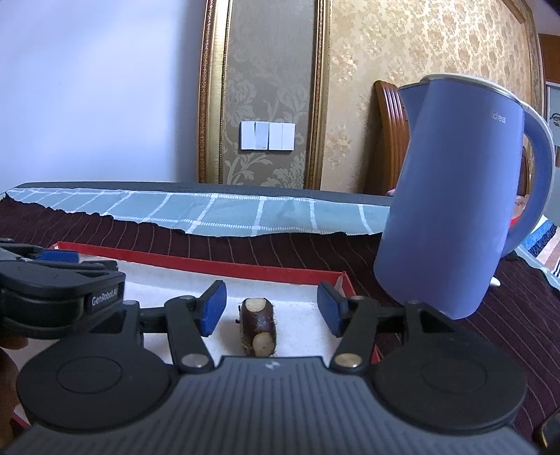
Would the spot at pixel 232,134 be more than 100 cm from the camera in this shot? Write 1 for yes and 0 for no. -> 0
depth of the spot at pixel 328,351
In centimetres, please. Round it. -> approx. 18 cm
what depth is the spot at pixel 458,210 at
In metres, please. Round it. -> approx. 0.18 m
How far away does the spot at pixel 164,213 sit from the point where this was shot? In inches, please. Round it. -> approx. 16 in
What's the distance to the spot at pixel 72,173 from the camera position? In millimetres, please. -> approx. 735 mm
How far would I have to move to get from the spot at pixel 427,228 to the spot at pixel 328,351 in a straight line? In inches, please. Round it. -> approx. 5 in
